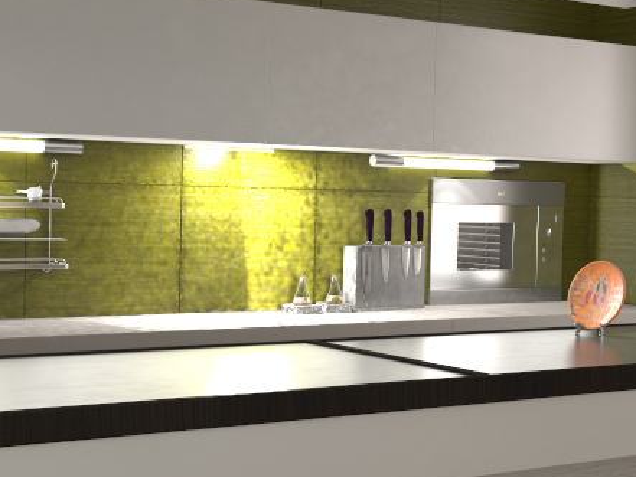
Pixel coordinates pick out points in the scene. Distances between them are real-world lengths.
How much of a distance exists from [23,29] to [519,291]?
89.7 inches

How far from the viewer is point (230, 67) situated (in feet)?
12.6

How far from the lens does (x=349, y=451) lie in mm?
2307

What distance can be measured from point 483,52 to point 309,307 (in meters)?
1.06

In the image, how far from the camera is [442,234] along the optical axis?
4708 mm

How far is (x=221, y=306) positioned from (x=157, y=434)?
2137 mm

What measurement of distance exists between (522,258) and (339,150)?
1014 mm

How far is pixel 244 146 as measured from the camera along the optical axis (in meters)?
4.13

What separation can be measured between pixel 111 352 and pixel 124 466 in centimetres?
70

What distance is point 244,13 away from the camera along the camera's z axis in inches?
152

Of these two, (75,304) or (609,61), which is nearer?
(75,304)

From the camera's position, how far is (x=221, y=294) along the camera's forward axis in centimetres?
423

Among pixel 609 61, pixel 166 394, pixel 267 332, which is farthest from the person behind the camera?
pixel 609 61

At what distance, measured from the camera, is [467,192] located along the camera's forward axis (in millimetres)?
4765

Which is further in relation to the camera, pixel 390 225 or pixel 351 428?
pixel 390 225

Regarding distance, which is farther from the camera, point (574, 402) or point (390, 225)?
point (390, 225)

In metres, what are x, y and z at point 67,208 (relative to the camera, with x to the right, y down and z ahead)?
(-0.77, -0.09, 3.92)

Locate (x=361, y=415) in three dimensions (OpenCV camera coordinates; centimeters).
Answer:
(8, 32, 232)

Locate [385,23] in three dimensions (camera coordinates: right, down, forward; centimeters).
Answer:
(22, -69, 414)

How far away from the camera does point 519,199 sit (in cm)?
491

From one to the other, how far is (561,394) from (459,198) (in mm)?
2213

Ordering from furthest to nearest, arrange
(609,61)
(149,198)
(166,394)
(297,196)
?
(609,61) > (297,196) > (149,198) > (166,394)

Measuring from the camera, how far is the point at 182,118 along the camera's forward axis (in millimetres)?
3748
